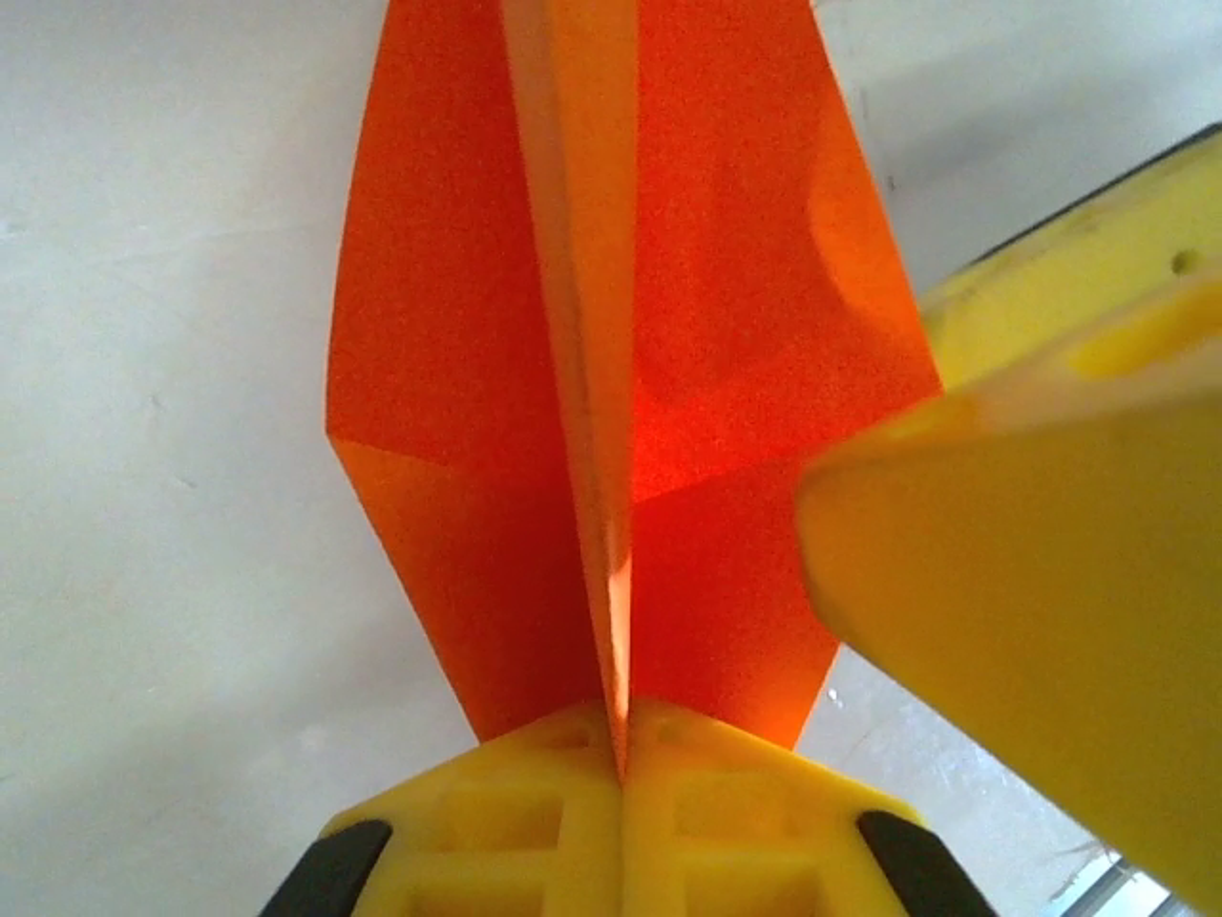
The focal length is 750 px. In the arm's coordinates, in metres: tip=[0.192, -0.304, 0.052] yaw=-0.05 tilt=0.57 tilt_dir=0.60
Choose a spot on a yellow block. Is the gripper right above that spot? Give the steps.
Yellow block: pixel (1032, 595)
Spot straight below the gripper: (524, 643)
Gap right in the picture ≈ 0.005 m
Gap up in the picture ≈ 0.030 m
Picture right, in the arm's axes = (cos(yaw), sin(yaw)) = (cos(-0.05), sin(-0.05)) = (0.999, -0.050)
Picture up, in the arm's axes = (-sin(yaw), cos(yaw)) = (0.050, 0.999)
Move = gap right × picture right + gap up × picture up = 0.005 × (0.999, -0.050) + 0.030 × (0.050, 0.999) = (0.006, 0.030) m
Goal = tip + move = (0.192, -0.304) + (0.006, 0.030) = (0.198, -0.274) m
Length of the move = √(0.006² + 0.030²) = 0.031 m
Lined up (within 0.02 m)? 0.031 ≥ 0.02, so no
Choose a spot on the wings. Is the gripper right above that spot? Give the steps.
Wings: pixel (449, 365)
Spot straight below the gripper: (524, 643)
Gap right in the picture ≈ -0.018 m
Gap up in the picture ≈ 0.046 m
Picture right, in the arm's axes = (cos(yaw), sin(yaw)) = (cos(-0.05), sin(-0.05)) = (0.999, -0.050)
Picture up, in the arm's axes = (-sin(yaw), cos(yaw)) = (0.050, 0.999)
Move = gap right × picture right + gap up × picture up = -0.018 × (0.999, -0.050) + 0.046 × (0.050, 0.999) = (-0.016, 0.047) m
Goal = tip + move = (0.192, -0.304) + (-0.016, 0.047) = (0.176, -0.257) m
Length of the move = √((-0.016)² + 0.047²) = 0.050 m
Lined up (within 0.02 m)? 0.050 ≥ 0.02, so no
